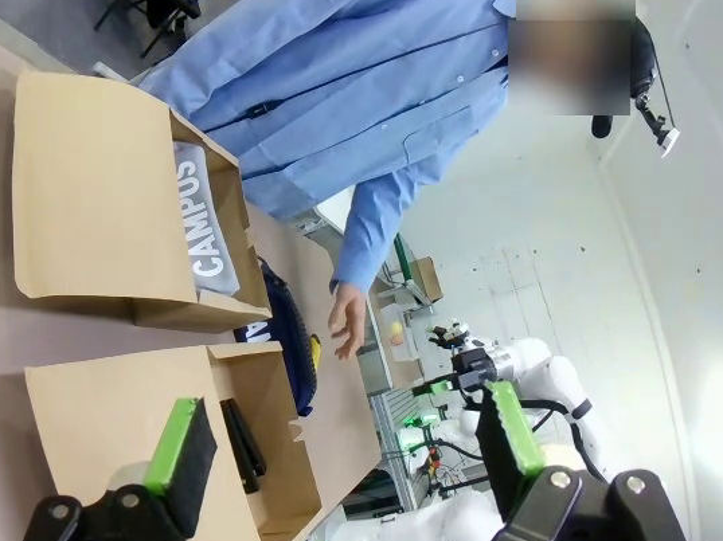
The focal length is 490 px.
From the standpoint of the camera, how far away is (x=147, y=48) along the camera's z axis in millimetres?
2096

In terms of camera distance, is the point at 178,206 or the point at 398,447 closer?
the point at 178,206

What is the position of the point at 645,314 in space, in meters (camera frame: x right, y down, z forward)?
(2.135, 0.332, 3.226)

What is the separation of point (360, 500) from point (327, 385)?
57.78 inches

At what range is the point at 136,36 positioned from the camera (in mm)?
2063

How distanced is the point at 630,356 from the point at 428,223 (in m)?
1.87

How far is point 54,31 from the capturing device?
4.791 ft

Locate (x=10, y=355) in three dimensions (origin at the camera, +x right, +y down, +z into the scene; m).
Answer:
(-0.272, 0.067, 0.306)

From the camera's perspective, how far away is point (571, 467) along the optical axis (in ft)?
0.32

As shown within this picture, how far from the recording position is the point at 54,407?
0.28 meters

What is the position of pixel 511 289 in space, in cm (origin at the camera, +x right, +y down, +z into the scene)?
(111.6, 14.0, 351.7)

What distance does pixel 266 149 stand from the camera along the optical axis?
78.7 centimetres

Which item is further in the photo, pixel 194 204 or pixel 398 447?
pixel 398 447

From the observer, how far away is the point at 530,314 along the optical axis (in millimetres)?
3444

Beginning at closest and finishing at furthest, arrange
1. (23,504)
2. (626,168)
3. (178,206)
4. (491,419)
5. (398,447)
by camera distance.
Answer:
(491,419)
(23,504)
(178,206)
(398,447)
(626,168)

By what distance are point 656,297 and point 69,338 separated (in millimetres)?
3743

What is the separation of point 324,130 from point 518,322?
9.854 feet

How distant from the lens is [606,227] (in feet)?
11.28

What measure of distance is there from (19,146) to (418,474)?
2.22m

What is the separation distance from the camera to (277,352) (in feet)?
2.02

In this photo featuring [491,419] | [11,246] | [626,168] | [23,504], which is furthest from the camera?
[626,168]

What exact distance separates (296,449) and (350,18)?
60.3 cm

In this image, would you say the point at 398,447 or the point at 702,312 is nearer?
the point at 398,447
